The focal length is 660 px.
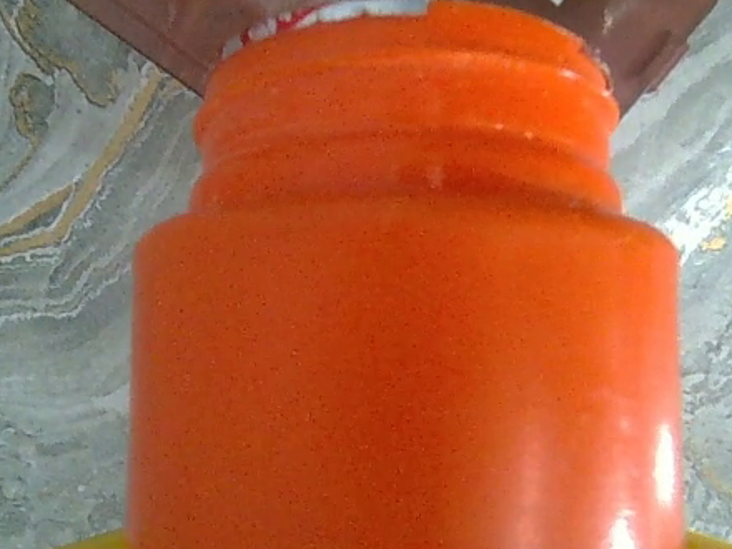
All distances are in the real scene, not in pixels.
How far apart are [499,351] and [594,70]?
33mm

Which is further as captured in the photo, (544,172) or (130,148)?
(130,148)

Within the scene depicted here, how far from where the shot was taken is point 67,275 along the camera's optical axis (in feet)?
0.365

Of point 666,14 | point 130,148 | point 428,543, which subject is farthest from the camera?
point 130,148

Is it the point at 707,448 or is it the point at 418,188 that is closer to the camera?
the point at 418,188

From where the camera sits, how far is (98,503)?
11.9 cm

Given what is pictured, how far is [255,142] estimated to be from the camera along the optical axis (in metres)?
0.062

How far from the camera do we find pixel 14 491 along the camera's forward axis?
117 mm

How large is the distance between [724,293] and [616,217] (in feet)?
0.250

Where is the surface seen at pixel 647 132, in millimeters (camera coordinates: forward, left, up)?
(113, -49, 25)

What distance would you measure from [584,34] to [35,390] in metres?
0.105

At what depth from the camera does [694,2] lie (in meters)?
0.088

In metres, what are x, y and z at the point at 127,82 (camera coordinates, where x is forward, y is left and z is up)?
(0.106, 0.038, 0.031)

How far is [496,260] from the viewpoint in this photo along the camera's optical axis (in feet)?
0.170

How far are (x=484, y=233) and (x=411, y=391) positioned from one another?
0.045 ft

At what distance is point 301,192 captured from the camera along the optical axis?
5.8 cm

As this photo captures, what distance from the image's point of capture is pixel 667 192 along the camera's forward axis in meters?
0.116

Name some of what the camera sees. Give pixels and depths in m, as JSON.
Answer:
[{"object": "open orange bottle", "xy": [400, 401], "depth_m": 0.050}]
